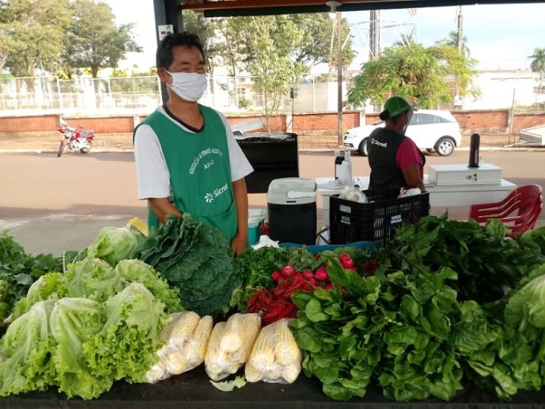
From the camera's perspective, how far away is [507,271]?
6.60 feet

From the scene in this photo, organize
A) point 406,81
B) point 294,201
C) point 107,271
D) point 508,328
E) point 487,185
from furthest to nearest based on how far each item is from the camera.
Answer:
point 406,81
point 487,185
point 294,201
point 107,271
point 508,328

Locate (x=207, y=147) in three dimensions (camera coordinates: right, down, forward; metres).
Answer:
(-0.38, -0.34, 2.69)

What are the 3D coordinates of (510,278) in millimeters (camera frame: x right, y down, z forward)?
(1071, 335, 2015)

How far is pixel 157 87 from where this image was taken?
84.1 feet

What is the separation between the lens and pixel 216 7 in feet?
17.1

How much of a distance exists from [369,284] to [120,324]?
950 millimetres

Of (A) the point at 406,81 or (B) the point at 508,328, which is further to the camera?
(A) the point at 406,81

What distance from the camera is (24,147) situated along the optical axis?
2146 cm

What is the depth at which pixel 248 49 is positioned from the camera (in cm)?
2719

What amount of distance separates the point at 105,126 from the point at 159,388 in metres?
24.5

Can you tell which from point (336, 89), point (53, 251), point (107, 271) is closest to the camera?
point (107, 271)

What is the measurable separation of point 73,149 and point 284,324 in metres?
19.6

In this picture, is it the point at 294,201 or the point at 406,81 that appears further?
the point at 406,81

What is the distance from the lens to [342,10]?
18.6ft

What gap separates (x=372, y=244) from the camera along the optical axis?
313 cm

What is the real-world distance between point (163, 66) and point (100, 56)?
140ft

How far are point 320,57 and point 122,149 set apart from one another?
2227 centimetres

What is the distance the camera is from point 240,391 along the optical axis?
172cm

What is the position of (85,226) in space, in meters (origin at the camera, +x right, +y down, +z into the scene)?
(-3.38, 0.40, 8.29)

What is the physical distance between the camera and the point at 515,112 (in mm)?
21164

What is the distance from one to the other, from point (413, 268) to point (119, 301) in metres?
1.24

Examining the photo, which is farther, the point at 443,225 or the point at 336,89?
the point at 336,89
